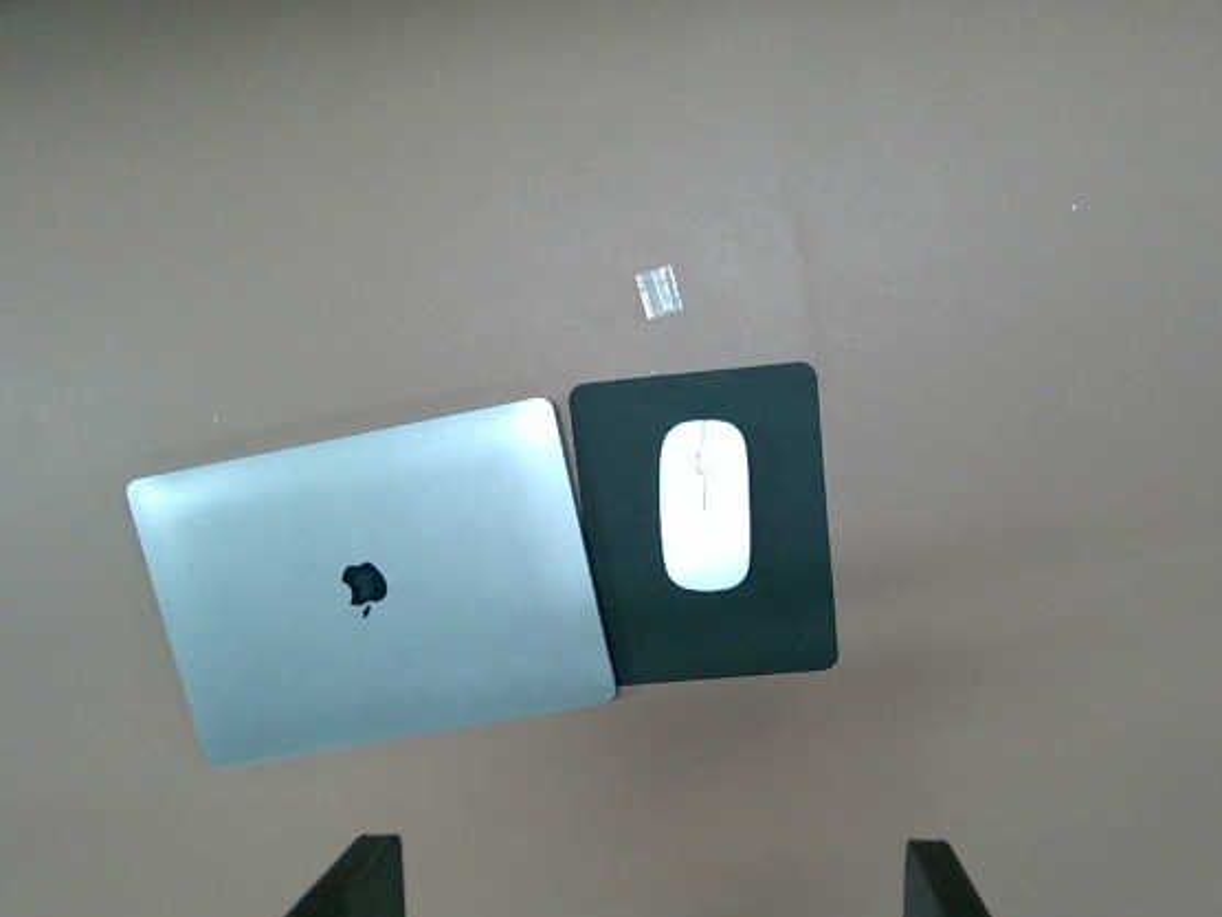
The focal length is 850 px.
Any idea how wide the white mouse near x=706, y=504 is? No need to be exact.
I'd say 6 centimeters.
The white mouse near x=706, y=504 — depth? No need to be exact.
It's 56 centimeters away.
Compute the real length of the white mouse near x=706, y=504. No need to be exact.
Estimated 11 centimeters.
